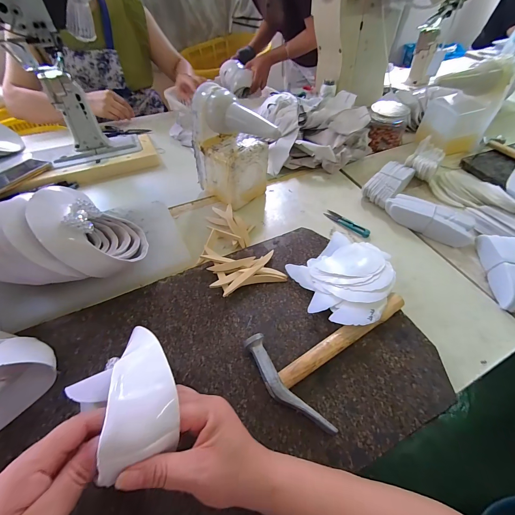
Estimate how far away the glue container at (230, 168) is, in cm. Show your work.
Opposite edges: (234, 135), (234, 210)
Actual span ≈ 15.9 cm
Span in the image = 210 - 135 = 75 px
Focal length ≈ 260 px
Depth = focal length × actual span / span in the image = 260 × 15.9 / 75 = 55.1 cm
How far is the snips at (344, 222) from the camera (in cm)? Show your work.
Opposite edges: (325, 212), (369, 235)
Actual span ≈ 10.3 cm
Span in the image = √((369 - 325)² + (235 - 212)²) = 50 px
Depth = focal length × actual span / span in the image = 260 × 10.3 / 50 = 53.6 cm
